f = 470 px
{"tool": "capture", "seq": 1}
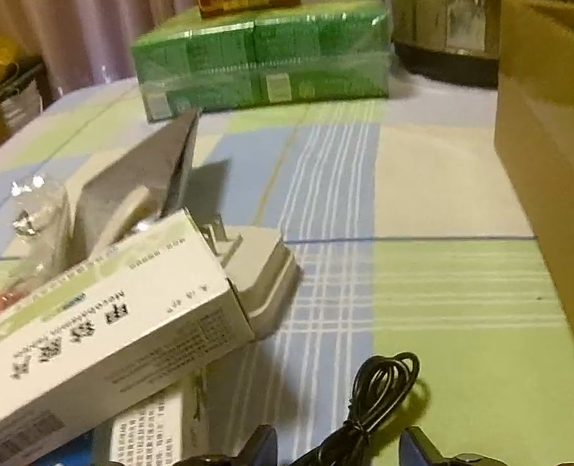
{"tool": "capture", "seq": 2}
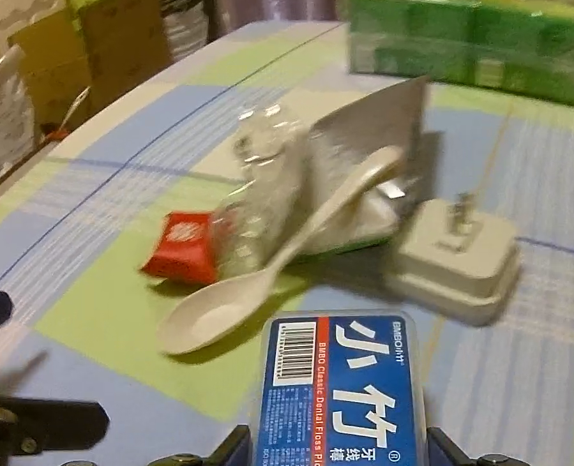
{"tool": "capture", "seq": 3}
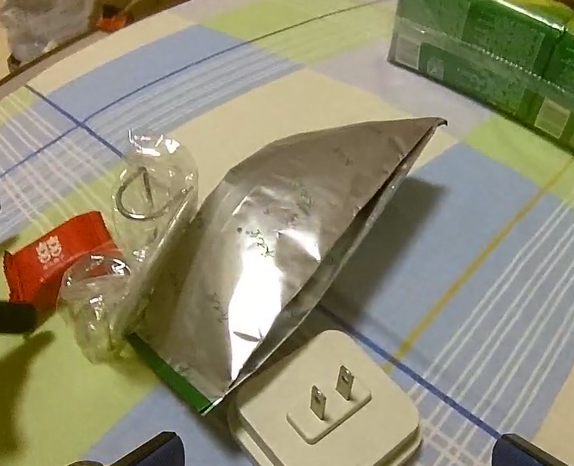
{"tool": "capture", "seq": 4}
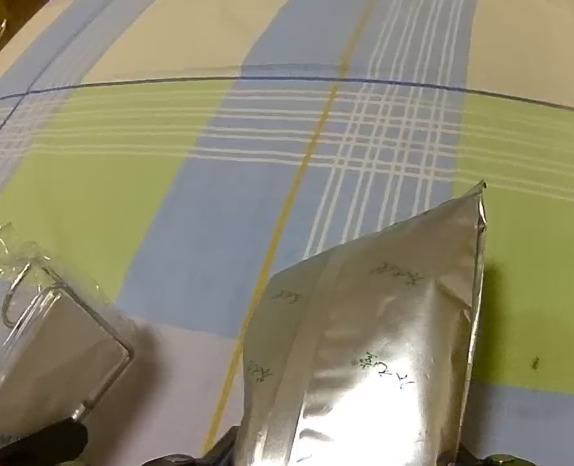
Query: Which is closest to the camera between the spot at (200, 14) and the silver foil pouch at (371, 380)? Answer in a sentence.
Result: In the depth comparison of the spot at (200, 14) and the silver foil pouch at (371, 380), the closer one is the silver foil pouch at (371, 380).
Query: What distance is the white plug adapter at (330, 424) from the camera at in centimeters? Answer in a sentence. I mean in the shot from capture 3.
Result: Judging by eye, the white plug adapter at (330, 424) is 15.4 cm from the camera.
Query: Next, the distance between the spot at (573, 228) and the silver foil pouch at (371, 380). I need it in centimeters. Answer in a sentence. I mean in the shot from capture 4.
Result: The actual distance between the spot at (573, 228) and the silver foil pouch at (371, 380) is close to 14.7 cm.
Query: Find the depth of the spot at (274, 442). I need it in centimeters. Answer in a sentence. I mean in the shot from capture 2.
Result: The distance from the camera to the spot at (274, 442) is 10.9 cm.
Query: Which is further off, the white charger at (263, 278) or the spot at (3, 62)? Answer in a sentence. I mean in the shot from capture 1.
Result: When the white charger at (263, 278) and the spot at (3, 62) are compared by camera distance, the farther is the spot at (3, 62).
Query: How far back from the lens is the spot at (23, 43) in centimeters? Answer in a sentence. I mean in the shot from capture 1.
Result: Relative to the camera, the spot at (23, 43) sits at a depth of 138.5 cm.
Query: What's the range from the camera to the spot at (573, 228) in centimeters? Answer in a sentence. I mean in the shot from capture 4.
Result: The range from the camera to the spot at (573, 228) is 18.9 cm.
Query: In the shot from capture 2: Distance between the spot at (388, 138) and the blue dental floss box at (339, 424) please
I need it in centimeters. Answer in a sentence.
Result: The spot at (388, 138) and the blue dental floss box at (339, 424) sit about 19.0 cm from each other.
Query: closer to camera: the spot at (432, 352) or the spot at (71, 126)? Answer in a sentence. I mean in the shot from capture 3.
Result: Looking at the spot at (432, 352) and the spot at (71, 126), what sits nearer the lens is the spot at (432, 352).
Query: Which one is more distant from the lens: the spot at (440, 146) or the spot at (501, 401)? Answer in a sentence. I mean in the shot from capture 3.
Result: Measured from the camera, the farther of the spot at (440, 146) and the spot at (501, 401) is the spot at (440, 146).
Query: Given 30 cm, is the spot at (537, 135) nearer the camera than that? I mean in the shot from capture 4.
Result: Yes
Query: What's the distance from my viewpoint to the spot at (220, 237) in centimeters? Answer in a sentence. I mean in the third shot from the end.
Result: In camera coordinates, the spot at (220, 237) has a depth of 24.8 cm.
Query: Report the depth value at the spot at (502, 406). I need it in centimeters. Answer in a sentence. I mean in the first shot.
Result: In camera coordinates, the spot at (502, 406) has a depth of 16.9 cm.
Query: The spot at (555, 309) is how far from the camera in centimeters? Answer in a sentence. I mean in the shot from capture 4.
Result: The range from the camera to the spot at (555, 309) is 17.0 cm.
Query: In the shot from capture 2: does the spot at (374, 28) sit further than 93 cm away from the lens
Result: No
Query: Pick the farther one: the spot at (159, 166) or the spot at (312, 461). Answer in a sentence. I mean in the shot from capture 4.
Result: As for the spot at (159, 166) and the spot at (312, 461), the farther away is the spot at (159, 166).
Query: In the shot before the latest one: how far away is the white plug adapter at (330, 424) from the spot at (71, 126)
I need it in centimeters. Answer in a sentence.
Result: The Euclidean distance from the spot at (71, 126) to the white plug adapter at (330, 424) measures 28.8 cm.
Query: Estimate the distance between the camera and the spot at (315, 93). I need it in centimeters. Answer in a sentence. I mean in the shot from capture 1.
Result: Along the camera's viewing axis, the spot at (315, 93) is 46.3 cm out.
